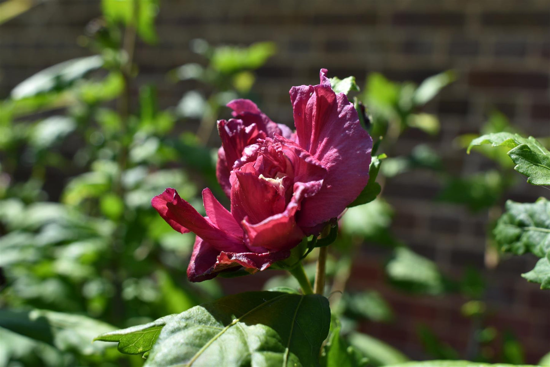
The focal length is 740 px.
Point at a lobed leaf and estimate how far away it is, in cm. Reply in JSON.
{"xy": [370, 184], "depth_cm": 22.3}
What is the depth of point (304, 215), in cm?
21.1
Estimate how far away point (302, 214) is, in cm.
21.1
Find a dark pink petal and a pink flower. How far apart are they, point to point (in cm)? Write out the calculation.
Dark pink petal: at (331, 148), depth ≈ 21.1 cm
Pink flower: at (274, 181), depth ≈ 21.1 cm
Gap in the image plane ≈ 1.9 cm
Depth gap = 21.1 − 21.1 = 0.0 cm
Distance = √(gap in the image plane² + depth gap²) = √(1.9² + 0.0²) = 1.9 cm
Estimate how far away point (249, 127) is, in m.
0.229
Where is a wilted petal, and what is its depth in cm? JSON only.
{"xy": [251, 260], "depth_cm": 20.5}
